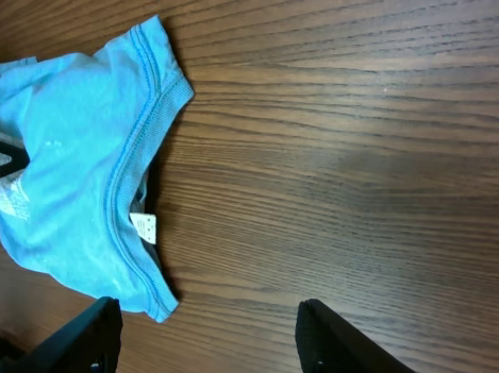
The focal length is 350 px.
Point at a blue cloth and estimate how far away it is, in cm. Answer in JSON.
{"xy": [88, 107], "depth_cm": 27.6}
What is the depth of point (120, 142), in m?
0.269
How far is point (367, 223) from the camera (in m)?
0.220
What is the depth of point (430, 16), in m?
0.179
